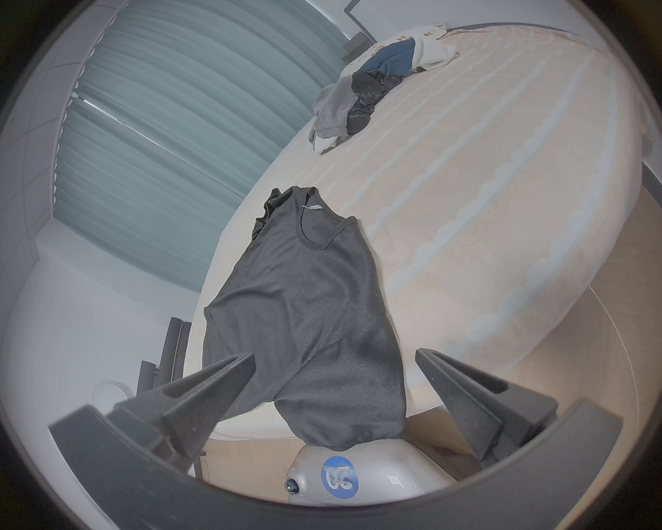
The depth at the spot at pixel <343, 278> is 197 millimeters.
The estimated distance from the spot at pixel <301, 110> to the spot at pixel <243, 118> is 477 millimeters.
Between the spot at pixel <332, 301> and the spot at pixel <301, 110>, the one closer to the camera is the spot at pixel <332, 301>.
In terms of distance to the camera, between the spot at pixel <409, 127> and the spot at pixel <227, 172> the larger belongs to the spot at pixel <227, 172>.
